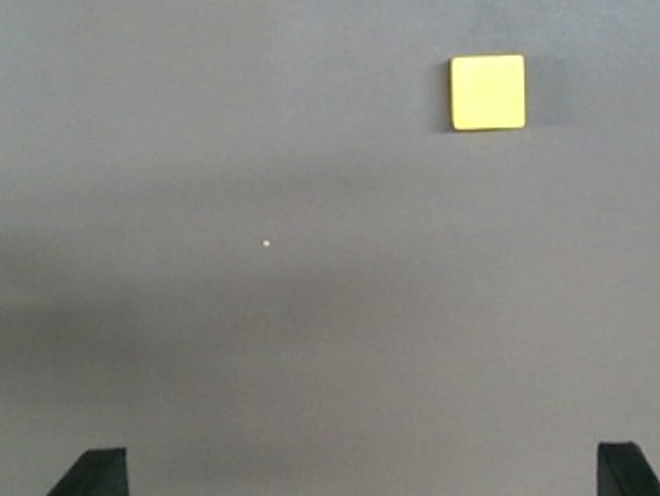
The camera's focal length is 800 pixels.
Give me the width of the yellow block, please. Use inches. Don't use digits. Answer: two inches
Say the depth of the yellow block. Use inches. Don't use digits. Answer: twenty-two inches
